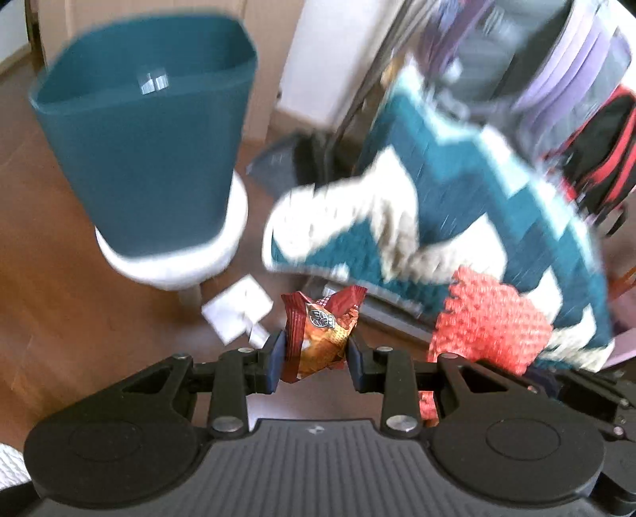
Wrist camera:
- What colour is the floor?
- Brown
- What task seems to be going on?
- The gripper is holding a piece of litter, probably to drop it in the bin.
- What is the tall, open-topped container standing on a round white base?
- A waste bin
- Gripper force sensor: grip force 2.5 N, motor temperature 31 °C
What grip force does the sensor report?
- The sensor reports a grip force of 2.5 N.
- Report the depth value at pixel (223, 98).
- About 20.5cm
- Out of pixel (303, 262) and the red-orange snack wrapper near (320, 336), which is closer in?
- The red-orange snack wrapper near (320, 336)
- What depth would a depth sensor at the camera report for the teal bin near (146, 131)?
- About 19.5cm
